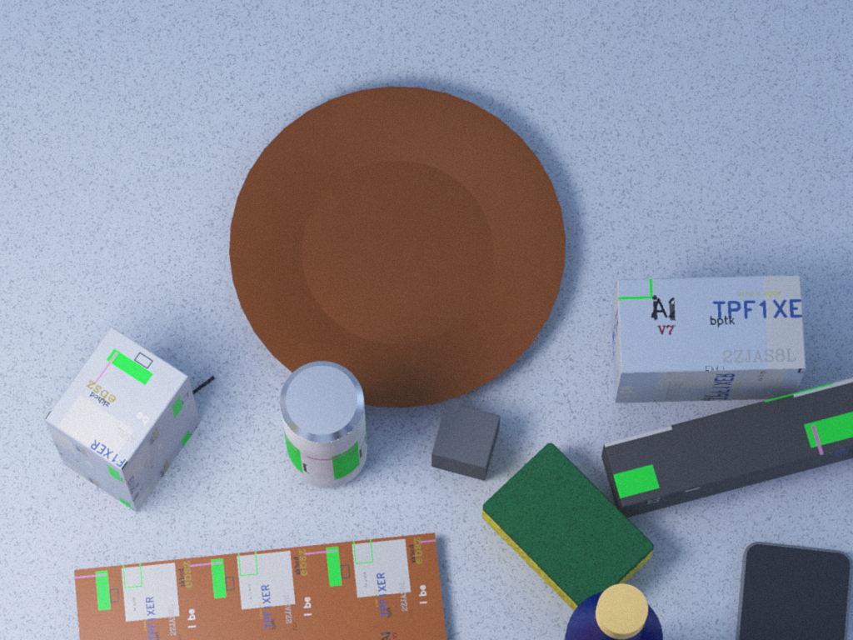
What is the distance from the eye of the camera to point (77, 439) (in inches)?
85.71

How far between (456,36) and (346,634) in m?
0.426

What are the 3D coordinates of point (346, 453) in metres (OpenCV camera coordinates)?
(-0.051, 0.086, 2.213)

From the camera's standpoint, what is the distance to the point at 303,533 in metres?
2.284

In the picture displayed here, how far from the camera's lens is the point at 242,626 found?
2.254 meters

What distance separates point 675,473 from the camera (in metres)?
2.255

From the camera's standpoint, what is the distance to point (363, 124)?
92.47 inches

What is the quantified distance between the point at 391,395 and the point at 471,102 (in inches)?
8.33

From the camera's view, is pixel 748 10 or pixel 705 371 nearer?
pixel 705 371

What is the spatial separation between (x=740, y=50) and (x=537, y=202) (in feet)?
0.601

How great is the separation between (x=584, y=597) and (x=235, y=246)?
1.097ft

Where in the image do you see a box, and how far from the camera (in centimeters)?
(123, 419), 218.0 centimeters

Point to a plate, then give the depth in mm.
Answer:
(398,244), 2335 mm

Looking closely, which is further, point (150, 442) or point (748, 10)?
point (748, 10)

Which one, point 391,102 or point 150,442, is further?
point 391,102

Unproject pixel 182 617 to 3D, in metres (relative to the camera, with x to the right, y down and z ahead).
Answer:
(-0.160, 0.194, 2.256)

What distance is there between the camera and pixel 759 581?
2.267 meters

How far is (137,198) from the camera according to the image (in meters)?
2.348

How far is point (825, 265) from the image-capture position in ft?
7.660
